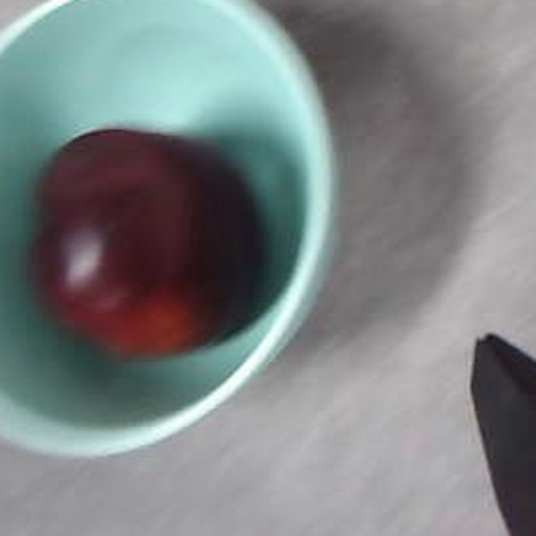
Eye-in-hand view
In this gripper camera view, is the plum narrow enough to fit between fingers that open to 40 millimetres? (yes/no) no
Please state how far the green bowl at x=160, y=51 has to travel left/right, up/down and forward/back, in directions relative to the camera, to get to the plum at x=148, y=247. 0 millimetres to the left; 53 millimetres down; 44 millimetres back
